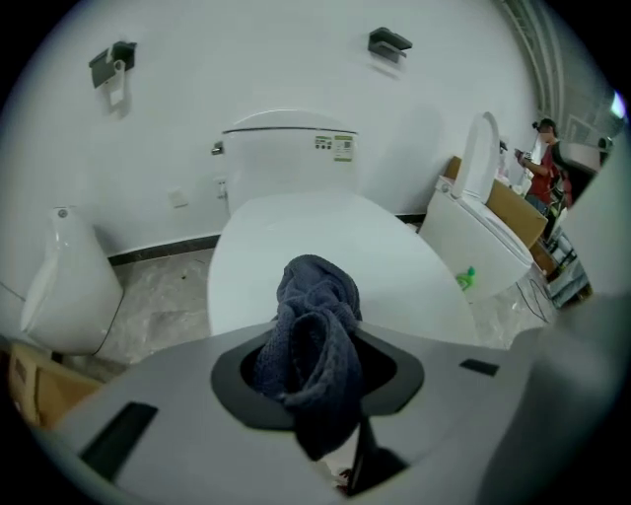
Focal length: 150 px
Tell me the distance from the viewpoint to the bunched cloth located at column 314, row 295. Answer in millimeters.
About 100 millimetres
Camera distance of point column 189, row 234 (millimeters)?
About 712 millimetres
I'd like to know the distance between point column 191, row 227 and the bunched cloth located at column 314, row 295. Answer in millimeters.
About 920 millimetres
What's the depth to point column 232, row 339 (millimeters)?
About 73 millimetres
